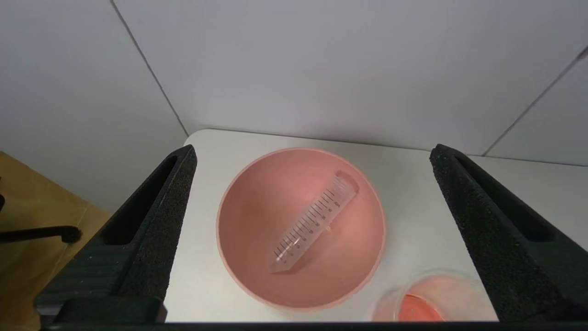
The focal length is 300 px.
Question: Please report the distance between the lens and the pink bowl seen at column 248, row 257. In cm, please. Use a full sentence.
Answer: Seen from the camera, the pink bowl seen at column 248, row 257 lies at a depth of 28.7 cm.

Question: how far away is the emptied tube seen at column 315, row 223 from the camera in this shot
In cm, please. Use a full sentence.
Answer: The emptied tube seen at column 315, row 223 appears at a camera distance of 28.4 cm.

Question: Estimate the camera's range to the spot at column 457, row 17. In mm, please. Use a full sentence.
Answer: The estimated depth of the spot at column 457, row 17 from the camera is 228 mm.

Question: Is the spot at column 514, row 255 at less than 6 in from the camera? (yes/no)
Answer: Yes

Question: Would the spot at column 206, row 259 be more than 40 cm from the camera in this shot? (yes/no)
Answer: No

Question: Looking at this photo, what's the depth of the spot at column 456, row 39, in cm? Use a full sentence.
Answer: The camera is separated from the spot at column 456, row 39 by 24.3 cm.

